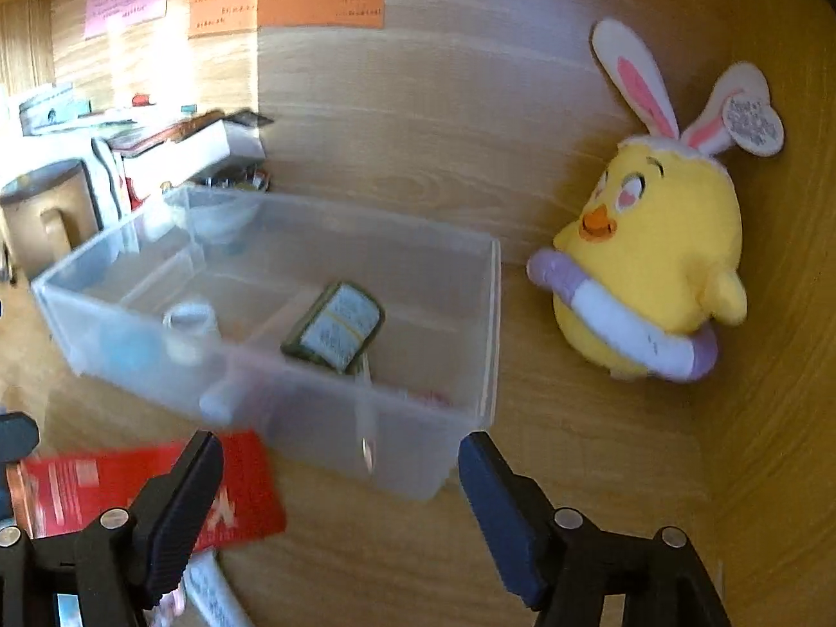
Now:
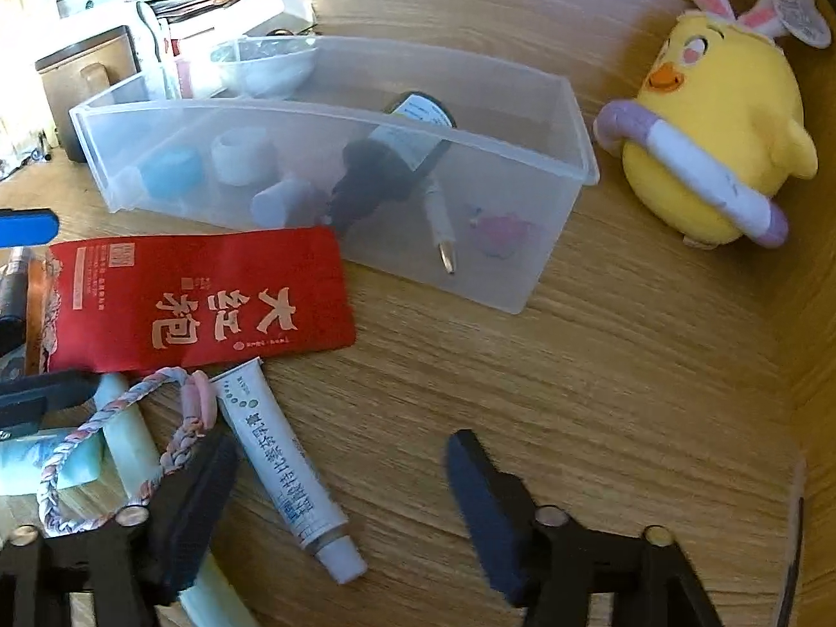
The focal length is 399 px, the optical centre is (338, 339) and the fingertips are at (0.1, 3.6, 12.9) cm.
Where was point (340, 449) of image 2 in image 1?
[281, 622]
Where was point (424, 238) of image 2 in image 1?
[350, 433]
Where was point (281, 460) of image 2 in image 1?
out of view
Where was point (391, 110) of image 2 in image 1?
[323, 304]
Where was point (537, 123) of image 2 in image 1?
[463, 300]
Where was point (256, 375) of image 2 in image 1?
[213, 567]
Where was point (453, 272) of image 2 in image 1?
[373, 466]
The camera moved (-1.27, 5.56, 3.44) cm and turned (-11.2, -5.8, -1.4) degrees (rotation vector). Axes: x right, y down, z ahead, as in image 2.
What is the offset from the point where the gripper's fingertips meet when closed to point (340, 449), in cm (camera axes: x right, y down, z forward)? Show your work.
In image 1: (281, 622)
Lens distortion: too large to triangulate
Estimated depth ≈ 12.8 cm
Right of the camera = (x − centre x) × depth ÷ focal length = (340 − 338) × 12.8 ÷ 399 = 0.1 cm
Down from the camera = (y − centre y) × depth ÷ focal length = (449 − 339) × 12.8 ÷ 399 = 3.5 cm
From the fingertips = (right, down, depth) − fingertips = (0.1, 3.5, 12.8) − (0.1, 3.6, 12.9) = (0.0, -0.1, -0.1) cm
Would the fingertips close on that exact spot? yes
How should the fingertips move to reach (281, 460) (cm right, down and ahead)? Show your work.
In image 1: out of view, so can't triangulate
Estimated depth ≈ 11.1 cm
Right of the camera ≈ -1.7 cm
Down from the camera ≈ 3.5 cm
From the fingertips = (right, down, depth) − fingertips = (-1.7, 3.5, 11.1) − (0.1, 3.6, 12.9) = (-1.8, -0.1, -1.8) cm
Would the fingertips close on that exact spot? yes
